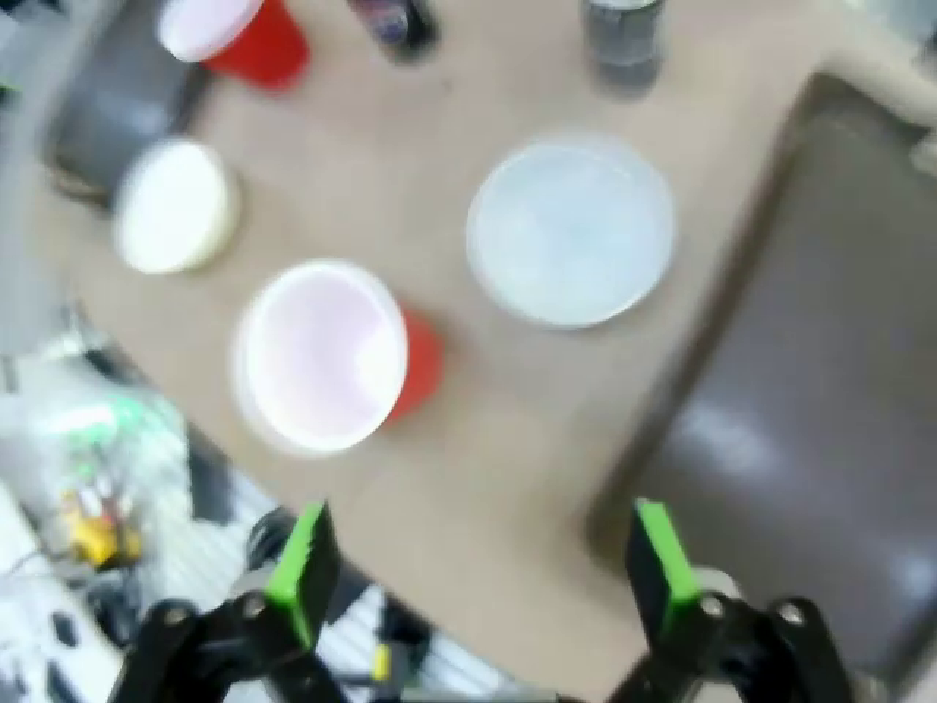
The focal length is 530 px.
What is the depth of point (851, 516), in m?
0.275
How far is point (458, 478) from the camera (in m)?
0.353
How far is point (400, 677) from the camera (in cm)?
46.9
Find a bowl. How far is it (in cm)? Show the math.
Location: (571, 230)
Edges: (571, 138), (571, 328)
Size in pixels = 328 − 138 = 190 px
Physical size ≈ 11.6 cm
Depth = focal length × physical size ÷ size in pixels = 530 × 11.6 ÷ 190 = 32.4 cm
